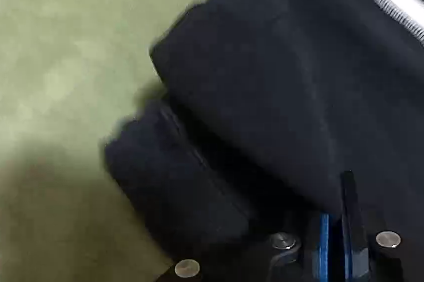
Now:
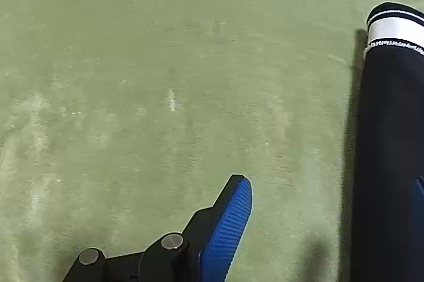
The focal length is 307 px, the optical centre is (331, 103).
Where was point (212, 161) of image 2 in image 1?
out of view
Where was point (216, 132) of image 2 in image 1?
out of view
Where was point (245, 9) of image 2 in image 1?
out of view
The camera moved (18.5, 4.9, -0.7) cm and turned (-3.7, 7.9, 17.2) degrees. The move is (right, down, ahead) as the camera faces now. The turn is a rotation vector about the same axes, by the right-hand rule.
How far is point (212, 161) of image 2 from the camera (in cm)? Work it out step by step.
Same point in image 1: out of view, so can't triangulate
Depth by eye ≈ 17.9 cm
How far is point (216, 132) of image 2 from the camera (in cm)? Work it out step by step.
Same point in image 1: out of view, so can't triangulate
Depth by eye ≈ 19.0 cm
